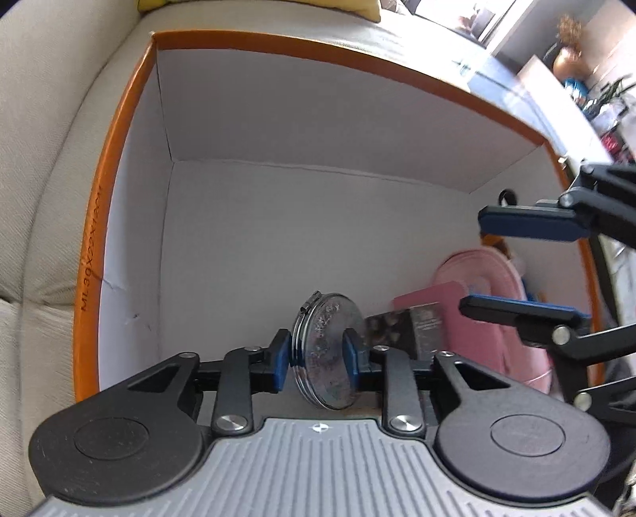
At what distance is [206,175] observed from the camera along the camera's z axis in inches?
7.36

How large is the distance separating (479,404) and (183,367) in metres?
0.086

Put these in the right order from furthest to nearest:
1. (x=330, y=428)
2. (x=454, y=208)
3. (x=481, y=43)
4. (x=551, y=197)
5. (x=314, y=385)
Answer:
(x=481, y=43) → (x=454, y=208) → (x=551, y=197) → (x=314, y=385) → (x=330, y=428)

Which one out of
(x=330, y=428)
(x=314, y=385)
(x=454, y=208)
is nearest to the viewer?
(x=330, y=428)

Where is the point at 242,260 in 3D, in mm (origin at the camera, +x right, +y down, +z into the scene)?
(-46, -6, 179)

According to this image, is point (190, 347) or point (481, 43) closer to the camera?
point (190, 347)

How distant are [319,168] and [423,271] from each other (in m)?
0.111

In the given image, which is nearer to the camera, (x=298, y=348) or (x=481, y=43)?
(x=298, y=348)

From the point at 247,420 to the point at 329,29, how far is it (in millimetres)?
478

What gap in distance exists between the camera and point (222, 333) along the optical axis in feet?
0.547

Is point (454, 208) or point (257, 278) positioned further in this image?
point (454, 208)

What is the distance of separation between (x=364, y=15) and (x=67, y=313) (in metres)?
0.606

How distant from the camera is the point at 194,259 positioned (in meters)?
0.171

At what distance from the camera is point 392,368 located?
8.7 cm

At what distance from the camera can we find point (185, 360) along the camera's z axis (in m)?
0.087

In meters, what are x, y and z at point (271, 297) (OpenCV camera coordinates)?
(-0.028, 0.017, 0.180)

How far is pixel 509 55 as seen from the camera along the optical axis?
5.188ft

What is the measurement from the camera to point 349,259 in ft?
0.660

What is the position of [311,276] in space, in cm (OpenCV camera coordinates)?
(-0.4, 0.4, 19.0)

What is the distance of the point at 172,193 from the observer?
17.9 centimetres

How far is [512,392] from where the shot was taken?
65mm

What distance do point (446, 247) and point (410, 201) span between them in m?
0.049
